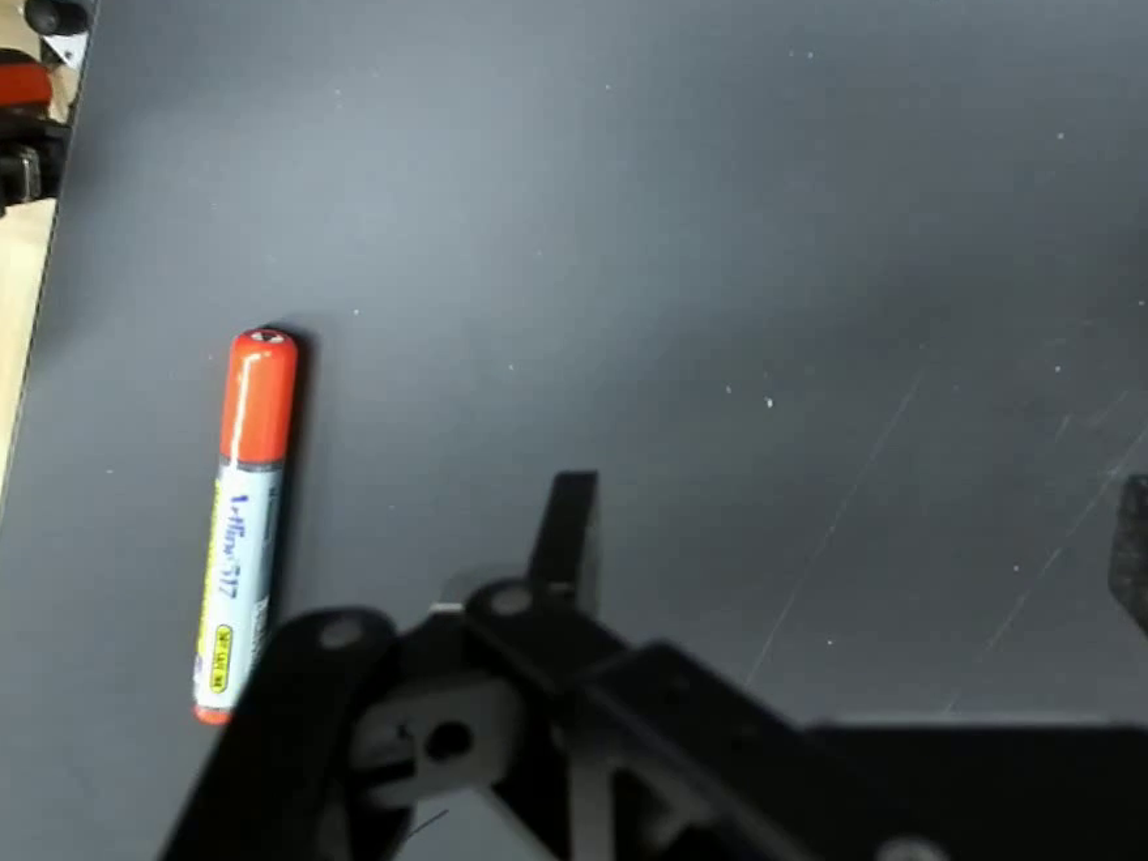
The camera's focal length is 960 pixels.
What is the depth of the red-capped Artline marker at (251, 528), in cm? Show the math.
Real span ≈ 1.8 cm
Opposite edges: (212, 523), (275, 531)
Span in the image = sqrt((275 - 212)^2 + (531 - 523)^2) = 64 px
Depth = focal length * real span / span in the image = 960 * 1.8 / 64 = 27.0 cm
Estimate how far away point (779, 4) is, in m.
0.258
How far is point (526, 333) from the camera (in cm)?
28.6
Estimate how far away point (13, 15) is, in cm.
105.5
